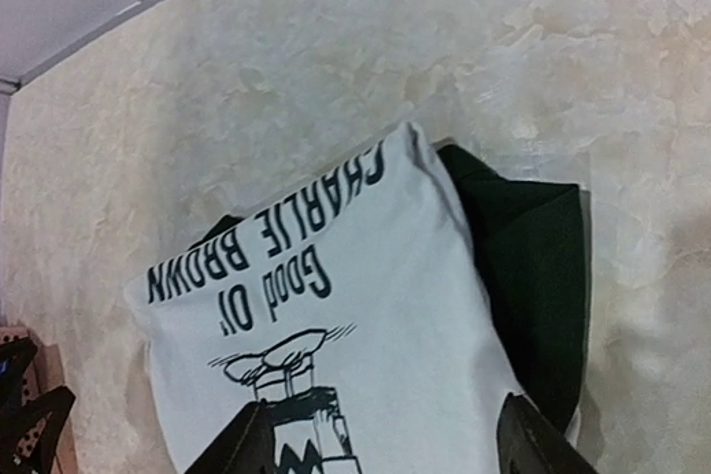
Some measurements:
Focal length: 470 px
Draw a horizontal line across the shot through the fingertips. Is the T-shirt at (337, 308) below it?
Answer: No.
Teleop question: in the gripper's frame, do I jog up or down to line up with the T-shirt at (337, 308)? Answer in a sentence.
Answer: The gripper should go down.
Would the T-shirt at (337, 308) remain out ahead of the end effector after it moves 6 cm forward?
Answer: yes
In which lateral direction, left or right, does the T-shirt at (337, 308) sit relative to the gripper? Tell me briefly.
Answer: Confirmed: left.
